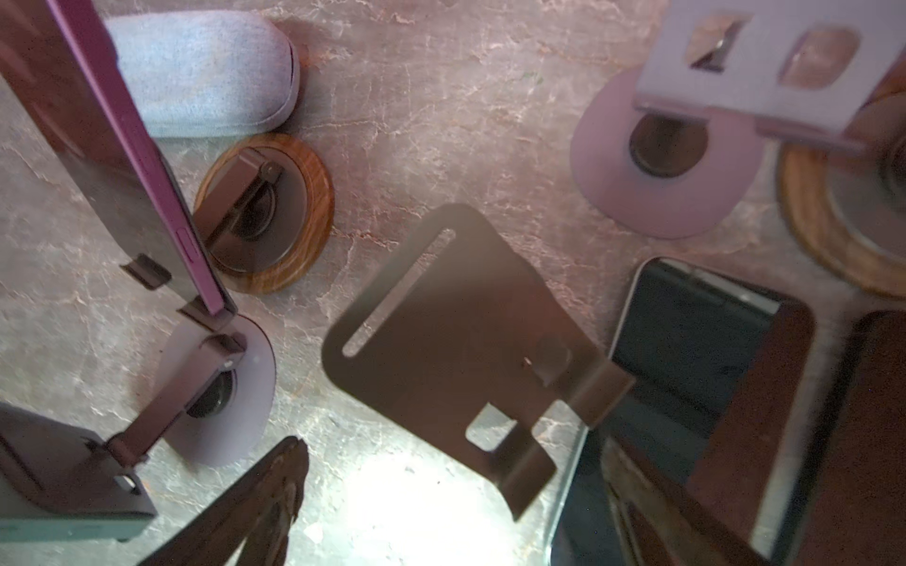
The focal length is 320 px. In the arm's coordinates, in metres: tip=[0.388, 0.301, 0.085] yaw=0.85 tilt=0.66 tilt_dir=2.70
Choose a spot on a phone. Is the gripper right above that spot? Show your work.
Phone: pixel (693, 327)
Where the gripper would land: (447, 451)
Offset right in the image: about 0.101 m
Offset up in the image: about 0.035 m
Image right, in the arm's axes = (cos(yaw), sin(yaw)) = (cos(0.85), sin(0.85)) = (0.660, 0.751)
Image up, in the arm's axes = (-sin(yaw), cos(yaw)) = (-0.751, 0.660)
Move = offset right * image right + offset up * image up = 0.101 * (0.660, 0.751) + 0.035 * (-0.751, 0.660) = (0.040, 0.099) m
Goal = tip + move = (0.388, 0.301) + (0.040, 0.099) = (0.428, 0.400) m
Distance to move = sqrt(0.040^2 + 0.099^2) = 0.107 m
Lined up (within 0.02 m)? 0.107 >= 0.02, so no
